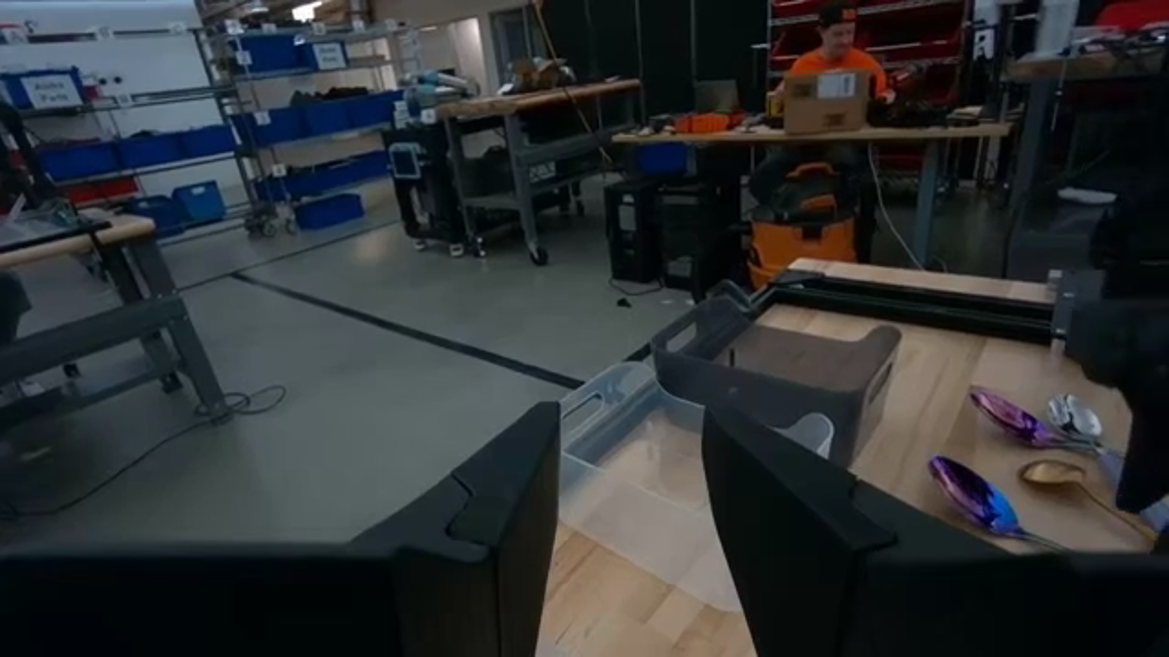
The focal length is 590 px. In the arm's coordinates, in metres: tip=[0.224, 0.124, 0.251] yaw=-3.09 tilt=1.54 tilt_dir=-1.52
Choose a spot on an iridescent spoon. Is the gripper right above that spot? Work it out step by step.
Iridescent spoon: pixel (979, 500)
Where the gripper would land: below the picture
Gap right in the picture ≈ 0.243 m
Gap up in the picture ≈ 0.246 m
Picture right, in the arm's axes = (cos(yaw), sin(yaw)) = (cos(-3.09), sin(-3.09)) = (-0.999, -0.052)
Picture up, in the arm's axes = (-sin(yaw), cos(yaw)) = (0.052, -0.999)
Move = gap right × picture right + gap up × picture up = 0.243 × (-0.999, -0.052) + 0.246 × (0.052, -0.999) = (-0.230, -0.258) m
Goal = tip + move = (0.224, 0.124) + (-0.230, -0.258) = (-0.006, -0.134) m
Length of the move = √((-0.230)² + (-0.258)²) = 0.346 m
Lined up (within 0.02 m)? 0.346 ≥ 0.02, so no
